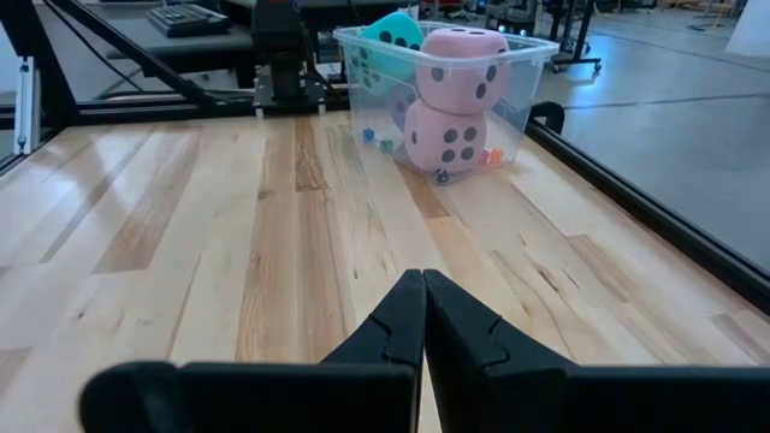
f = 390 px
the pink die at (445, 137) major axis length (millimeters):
100
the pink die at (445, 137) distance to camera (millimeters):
459
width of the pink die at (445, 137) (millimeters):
69
